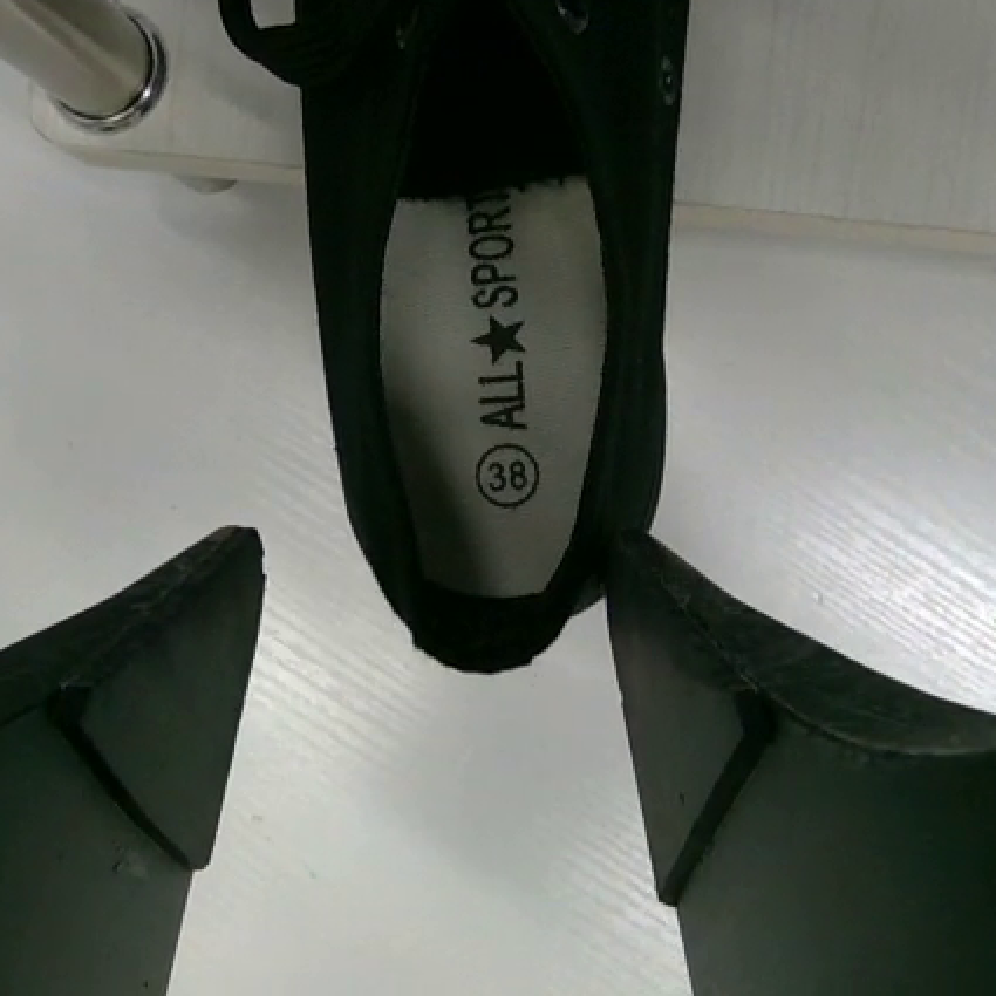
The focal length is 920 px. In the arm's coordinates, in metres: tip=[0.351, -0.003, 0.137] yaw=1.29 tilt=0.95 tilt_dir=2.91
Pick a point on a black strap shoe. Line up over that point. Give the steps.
Black strap shoe: at (507, 340)
Going straight down, the gripper lands at: (439, 542)
Gap right in the picture ≈ 0.013 m
Gap up in the picture ≈ 0.036 m
Picture right, in the arm's axes = (cos(yaw), sin(yaw)) = (cos(1.29), sin(1.29)) = (0.277, 0.961)
Picture up, in the arm's axes = (-sin(yaw), cos(yaw)) = (-0.961, 0.277)
Move = gap right × picture right + gap up × picture up = 0.013 × (0.277, 0.961) + 0.036 × (-0.961, 0.277) = (-0.031, 0.022) m
Target = tip + move = (0.351, -0.003) + (-0.031, 0.022) = (0.320, 0.019) m
Distance to move = √((-0.031)² + 0.022²) = 0.038 m
Lined up already (within 0.02 m)? 0.038 ≥ 0.02, so no
